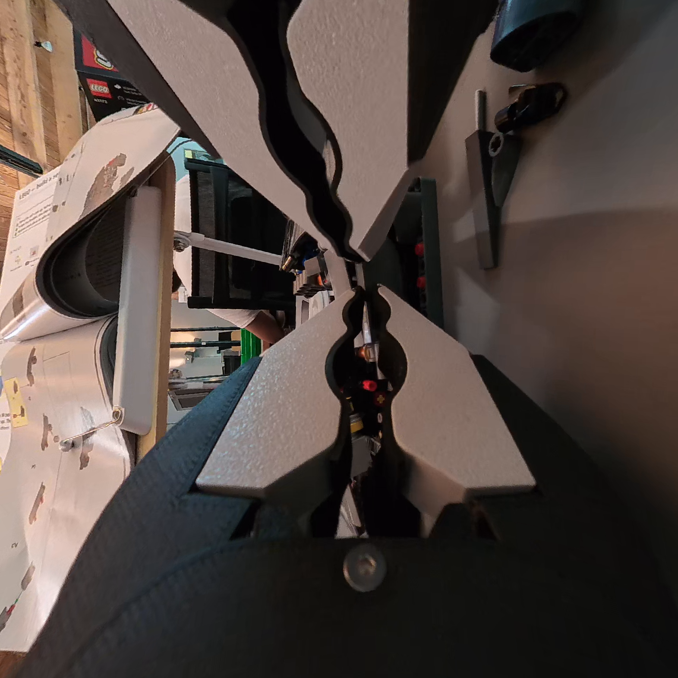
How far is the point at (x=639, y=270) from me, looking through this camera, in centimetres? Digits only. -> 7.6
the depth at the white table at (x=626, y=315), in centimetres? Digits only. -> 7.9
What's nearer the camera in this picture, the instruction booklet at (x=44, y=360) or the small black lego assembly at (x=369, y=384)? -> small black lego assembly
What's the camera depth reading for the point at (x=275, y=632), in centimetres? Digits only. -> 4.6
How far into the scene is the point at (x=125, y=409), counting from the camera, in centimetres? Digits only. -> 28.0
